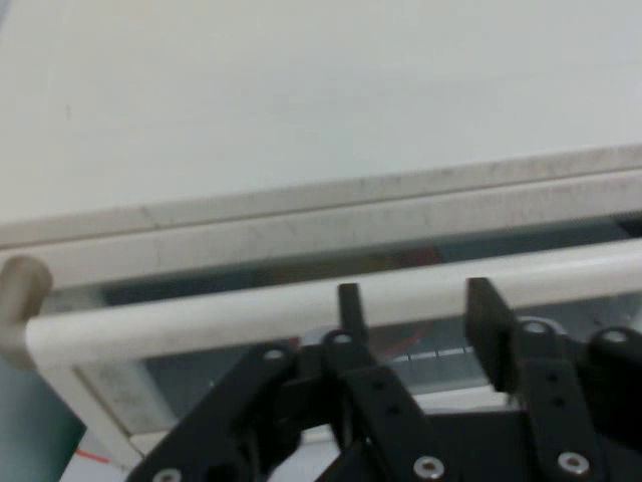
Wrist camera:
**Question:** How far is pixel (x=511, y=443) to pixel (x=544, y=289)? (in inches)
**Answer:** approx 6.3in

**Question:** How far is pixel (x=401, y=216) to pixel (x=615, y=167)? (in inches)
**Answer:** approx 3.7in

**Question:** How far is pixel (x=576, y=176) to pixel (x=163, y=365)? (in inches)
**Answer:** approx 10.2in

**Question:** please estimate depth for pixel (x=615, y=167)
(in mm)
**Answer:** Somewhere near 264mm.

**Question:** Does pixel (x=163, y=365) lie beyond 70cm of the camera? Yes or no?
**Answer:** no

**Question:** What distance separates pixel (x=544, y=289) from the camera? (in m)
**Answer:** Somewhere near 0.255m.

